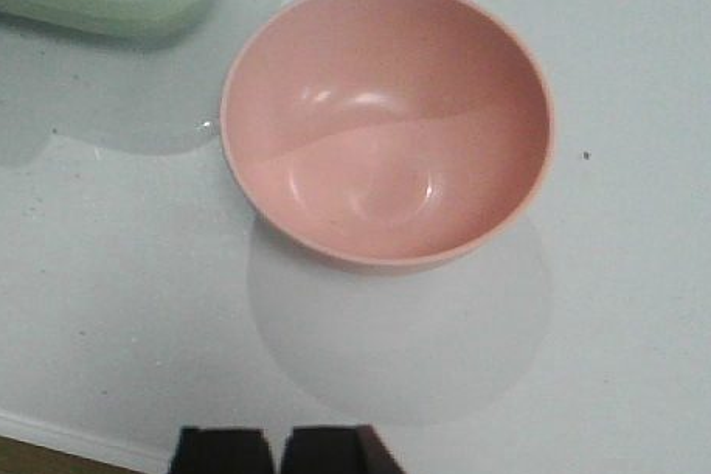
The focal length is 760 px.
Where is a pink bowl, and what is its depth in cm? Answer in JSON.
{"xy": [387, 111], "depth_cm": 36.4}
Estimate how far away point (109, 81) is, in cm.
39.1
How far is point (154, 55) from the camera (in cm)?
39.6
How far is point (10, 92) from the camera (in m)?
0.389
